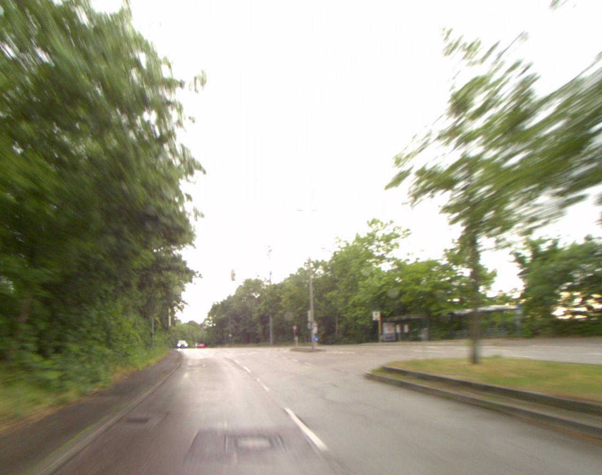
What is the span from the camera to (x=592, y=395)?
8.80 m

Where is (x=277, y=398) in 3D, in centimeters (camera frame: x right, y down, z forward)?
(-68, 450, 1147)

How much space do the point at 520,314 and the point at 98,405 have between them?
1368 inches

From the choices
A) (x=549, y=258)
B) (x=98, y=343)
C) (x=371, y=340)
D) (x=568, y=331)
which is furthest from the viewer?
(x=371, y=340)

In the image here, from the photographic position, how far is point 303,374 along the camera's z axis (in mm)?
17802

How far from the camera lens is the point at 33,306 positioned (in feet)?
29.3

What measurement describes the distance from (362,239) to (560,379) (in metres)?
43.0

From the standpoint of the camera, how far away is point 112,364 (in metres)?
13.9

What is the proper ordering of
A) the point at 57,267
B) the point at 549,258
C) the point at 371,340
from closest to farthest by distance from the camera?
1. the point at 57,267
2. the point at 549,258
3. the point at 371,340

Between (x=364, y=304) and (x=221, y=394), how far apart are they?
139 ft

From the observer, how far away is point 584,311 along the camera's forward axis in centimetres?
3621

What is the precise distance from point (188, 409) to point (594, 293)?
111 feet

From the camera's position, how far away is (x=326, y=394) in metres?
11.7

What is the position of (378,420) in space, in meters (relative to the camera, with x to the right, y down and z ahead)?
(1.52, 3.60, 8.24)

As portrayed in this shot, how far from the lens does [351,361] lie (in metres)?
24.0

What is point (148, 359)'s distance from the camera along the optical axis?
20.1 m

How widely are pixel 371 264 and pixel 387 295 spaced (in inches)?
180

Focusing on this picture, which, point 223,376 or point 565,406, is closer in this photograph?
point 565,406

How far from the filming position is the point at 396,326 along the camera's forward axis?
49.3 m

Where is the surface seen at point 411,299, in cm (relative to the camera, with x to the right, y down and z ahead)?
(1080, 644, 4483)

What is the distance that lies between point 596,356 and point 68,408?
23060mm

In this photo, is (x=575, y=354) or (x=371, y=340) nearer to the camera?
(x=575, y=354)

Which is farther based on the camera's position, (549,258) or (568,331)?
(549,258)
